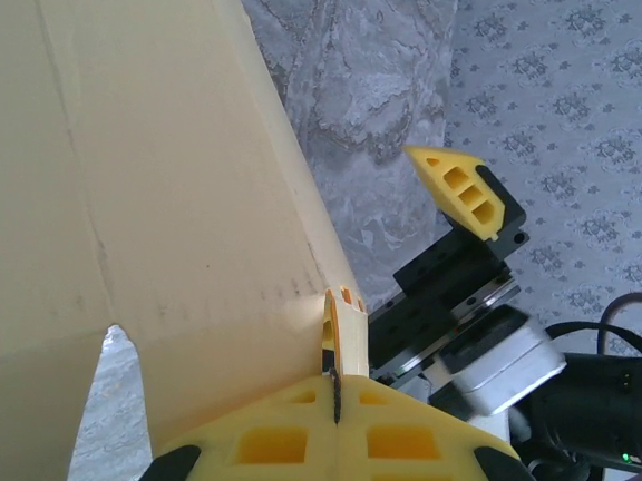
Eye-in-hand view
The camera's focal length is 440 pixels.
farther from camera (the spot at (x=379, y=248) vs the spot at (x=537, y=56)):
the spot at (x=537, y=56)
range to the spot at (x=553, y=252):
657mm
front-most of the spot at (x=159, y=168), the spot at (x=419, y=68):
the spot at (x=159, y=168)
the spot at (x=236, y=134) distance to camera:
99mm
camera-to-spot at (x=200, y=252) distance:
91mm
